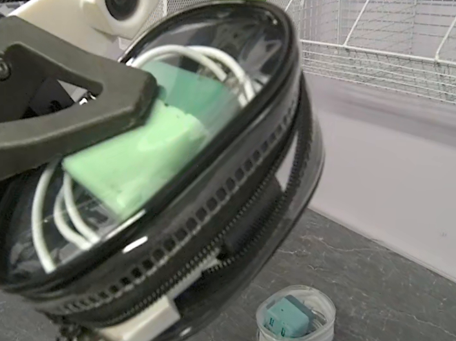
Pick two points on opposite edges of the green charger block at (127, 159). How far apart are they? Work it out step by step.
True size ≈ 3.2 cm
Opposite edges: (91, 194), (181, 109)
Size in the image = √((181 - 91)² + (194 - 109)²) = 124 px
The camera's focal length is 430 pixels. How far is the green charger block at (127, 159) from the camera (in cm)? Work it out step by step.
Depth = focal length × true size / size in the image = 430 × 3.2 / 124 = 11.1 cm
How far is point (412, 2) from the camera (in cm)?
58.4
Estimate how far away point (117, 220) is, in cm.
10.0
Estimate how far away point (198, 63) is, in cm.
12.7
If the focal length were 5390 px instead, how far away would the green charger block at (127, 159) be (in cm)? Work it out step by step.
Depth = focal length × true size / size in the image = 5390 × 3.2 / 124 = 139.1 cm
